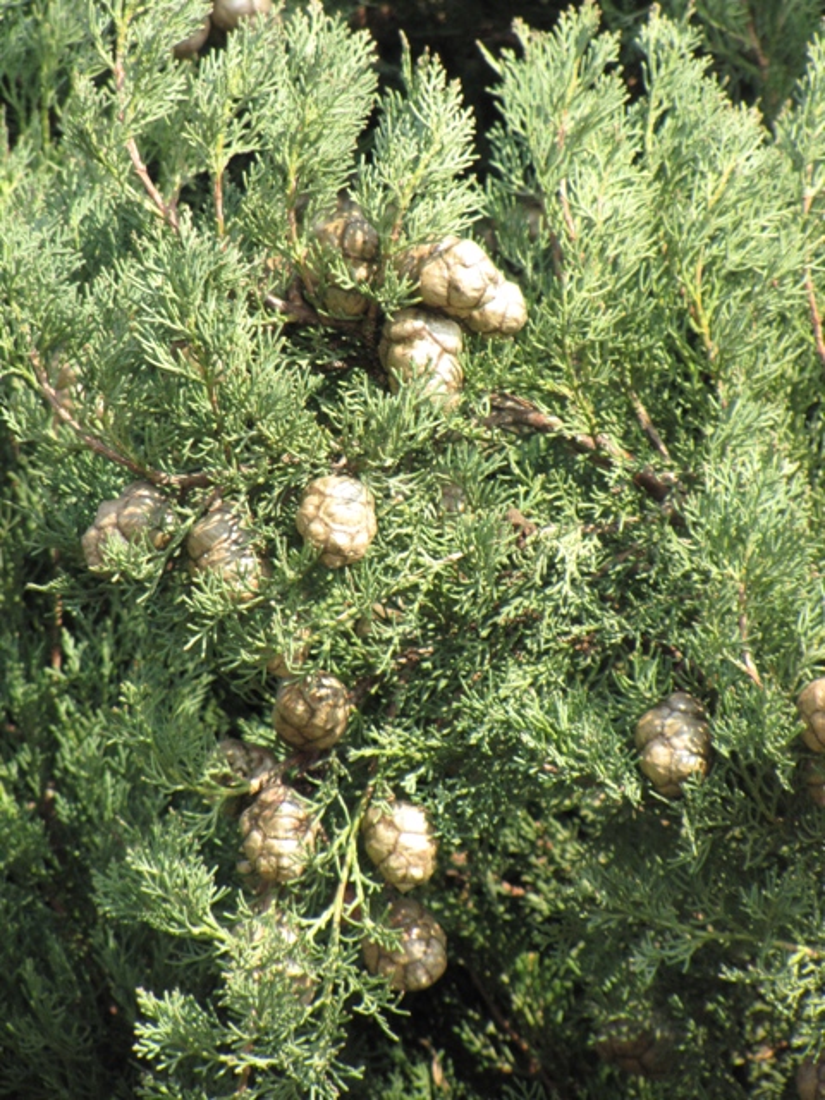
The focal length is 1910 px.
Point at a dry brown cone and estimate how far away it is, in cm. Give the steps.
Position in the image: (466, 286)
Endpoints: (408, 250), (525, 323)
Apparent span = sqrt((525 - 408)**2 + (323 - 250)**2) = 138 px
Real span ~ 4.1 cm
Distance = focal length * real span / apparent span = 1910 * 4.1 / 138 = 56.7 cm
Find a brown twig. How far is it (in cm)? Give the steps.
Position in the image: (581, 444)
Endpoints: (490, 397), (683, 516)
Apparent span = sqrt((683 - 490)**2 + (516 - 397)**2) = 227 px
Real span ~ 7.2 cm
Distance = focal length * real span / apparent span = 1910 * 7.2 / 227 = 60.6 cm
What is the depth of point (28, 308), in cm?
55.2
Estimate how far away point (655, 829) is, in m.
0.627
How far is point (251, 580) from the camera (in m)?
0.549
